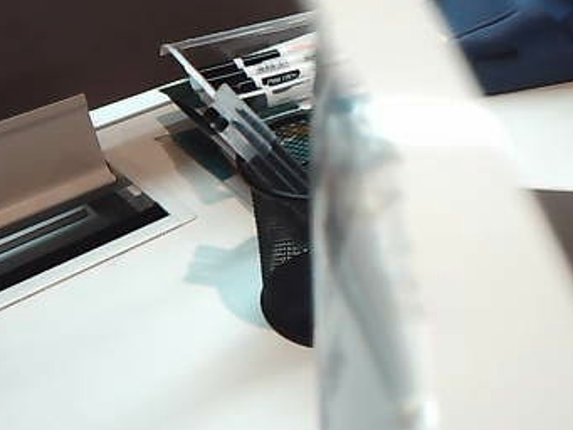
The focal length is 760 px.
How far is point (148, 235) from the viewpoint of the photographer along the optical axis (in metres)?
0.50

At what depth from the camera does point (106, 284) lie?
18.27 inches

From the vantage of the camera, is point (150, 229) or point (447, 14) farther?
point (447, 14)

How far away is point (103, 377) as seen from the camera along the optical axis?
1.328 feet

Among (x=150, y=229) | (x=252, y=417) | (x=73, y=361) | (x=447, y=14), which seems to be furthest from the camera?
(x=447, y=14)

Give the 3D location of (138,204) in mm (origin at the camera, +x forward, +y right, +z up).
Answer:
(530, -101, 8)

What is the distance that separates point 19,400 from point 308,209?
17.7 centimetres

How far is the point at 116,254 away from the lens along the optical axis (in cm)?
48.8

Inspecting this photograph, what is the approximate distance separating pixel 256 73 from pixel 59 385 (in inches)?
9.38

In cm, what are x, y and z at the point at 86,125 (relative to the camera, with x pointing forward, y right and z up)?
(55.6, -14.2, 6.4)

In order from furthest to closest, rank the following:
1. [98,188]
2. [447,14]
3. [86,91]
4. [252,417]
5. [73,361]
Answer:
[447,14] → [86,91] → [98,188] → [73,361] → [252,417]

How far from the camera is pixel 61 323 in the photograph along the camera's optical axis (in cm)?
44.1

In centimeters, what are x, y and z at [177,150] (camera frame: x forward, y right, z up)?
(58.6, -8.3, 4.9)

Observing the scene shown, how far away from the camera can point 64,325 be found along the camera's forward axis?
0.44 metres

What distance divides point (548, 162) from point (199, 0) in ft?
0.97

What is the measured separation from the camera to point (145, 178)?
556 mm

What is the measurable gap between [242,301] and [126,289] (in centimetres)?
7.1

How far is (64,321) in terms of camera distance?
17.41 inches

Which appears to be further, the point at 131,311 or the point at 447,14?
the point at 447,14

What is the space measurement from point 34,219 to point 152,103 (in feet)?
0.54

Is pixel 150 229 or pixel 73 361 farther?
pixel 150 229

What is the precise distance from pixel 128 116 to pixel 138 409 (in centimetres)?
30.9

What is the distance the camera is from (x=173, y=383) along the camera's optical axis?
0.40 meters
